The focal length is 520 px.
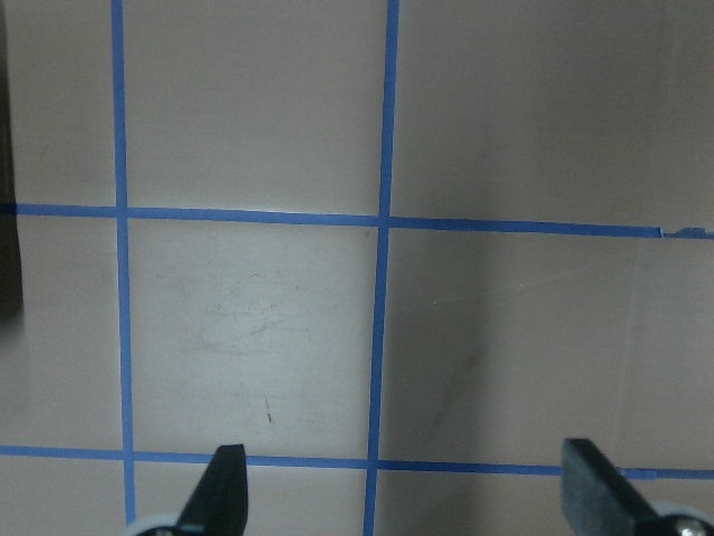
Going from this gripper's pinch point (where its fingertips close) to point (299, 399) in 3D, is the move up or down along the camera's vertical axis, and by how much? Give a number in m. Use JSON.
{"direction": "down", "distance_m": 0.069}

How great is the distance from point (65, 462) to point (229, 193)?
0.315 meters

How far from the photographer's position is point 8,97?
457 mm

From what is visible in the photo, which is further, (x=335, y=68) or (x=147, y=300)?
(x=147, y=300)

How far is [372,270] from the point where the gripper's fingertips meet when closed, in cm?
32.4

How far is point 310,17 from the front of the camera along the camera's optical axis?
1.464ft

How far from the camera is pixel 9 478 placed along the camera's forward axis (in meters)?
0.512

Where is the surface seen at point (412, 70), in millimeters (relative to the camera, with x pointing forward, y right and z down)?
(453, 44, -172)

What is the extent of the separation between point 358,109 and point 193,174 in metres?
0.160

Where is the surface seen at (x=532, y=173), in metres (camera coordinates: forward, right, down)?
(0.466, 0.154, -0.084)

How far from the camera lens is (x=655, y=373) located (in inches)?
19.46

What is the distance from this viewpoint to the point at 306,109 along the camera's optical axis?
458 millimetres

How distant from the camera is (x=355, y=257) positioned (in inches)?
18.82

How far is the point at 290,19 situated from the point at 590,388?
0.437 meters

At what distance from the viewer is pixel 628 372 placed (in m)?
0.494

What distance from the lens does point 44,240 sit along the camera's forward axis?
18.74 inches

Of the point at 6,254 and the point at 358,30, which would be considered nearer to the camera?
the point at 358,30

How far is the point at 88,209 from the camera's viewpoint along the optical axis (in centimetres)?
47.2

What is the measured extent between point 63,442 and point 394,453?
12.84 inches

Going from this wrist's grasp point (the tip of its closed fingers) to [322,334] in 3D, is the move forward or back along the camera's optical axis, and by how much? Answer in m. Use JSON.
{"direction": "forward", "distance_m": 0.329}

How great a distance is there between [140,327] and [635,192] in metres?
0.476

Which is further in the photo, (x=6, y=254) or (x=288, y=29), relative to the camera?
(x=6, y=254)

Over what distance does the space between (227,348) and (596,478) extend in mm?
412

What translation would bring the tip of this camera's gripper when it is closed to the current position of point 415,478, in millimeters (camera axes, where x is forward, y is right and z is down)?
(350, 41, 151)

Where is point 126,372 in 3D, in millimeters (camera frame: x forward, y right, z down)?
(495, -226, 101)
